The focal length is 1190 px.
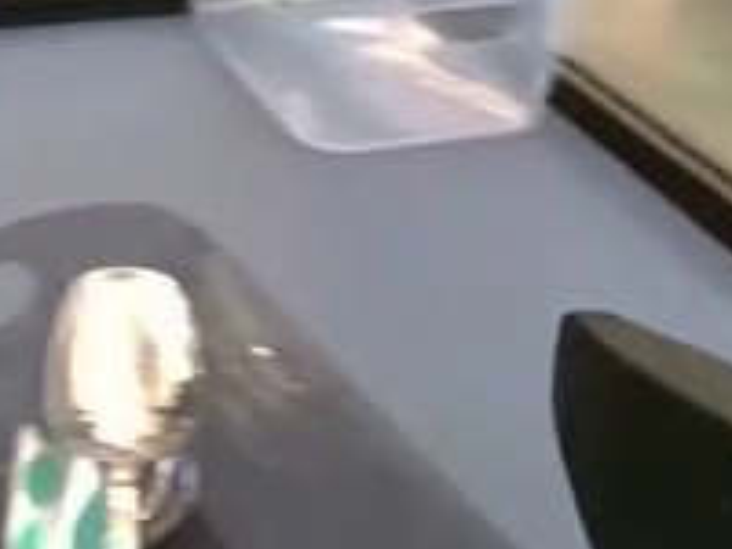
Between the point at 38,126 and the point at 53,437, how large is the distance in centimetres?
25.0

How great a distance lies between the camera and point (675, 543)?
0.097m

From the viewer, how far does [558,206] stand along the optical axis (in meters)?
0.527

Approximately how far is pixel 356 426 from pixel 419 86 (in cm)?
20.7

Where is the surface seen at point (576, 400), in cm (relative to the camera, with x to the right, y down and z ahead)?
(1.7, 1.0, 10.9)

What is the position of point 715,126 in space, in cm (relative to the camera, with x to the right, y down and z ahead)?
(72.2, -32.5, 277.1)

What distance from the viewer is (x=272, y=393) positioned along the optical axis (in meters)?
0.393

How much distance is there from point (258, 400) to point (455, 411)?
6.4 centimetres

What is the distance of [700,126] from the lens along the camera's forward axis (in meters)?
2.764

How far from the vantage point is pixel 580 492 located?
109 millimetres

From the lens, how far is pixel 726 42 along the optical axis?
319.5 centimetres

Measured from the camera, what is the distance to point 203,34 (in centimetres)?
64.5

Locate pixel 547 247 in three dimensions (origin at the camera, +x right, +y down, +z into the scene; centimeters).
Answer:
(6.7, -1.2, 49.7)

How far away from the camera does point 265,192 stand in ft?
1.667

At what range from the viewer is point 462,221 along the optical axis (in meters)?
0.506
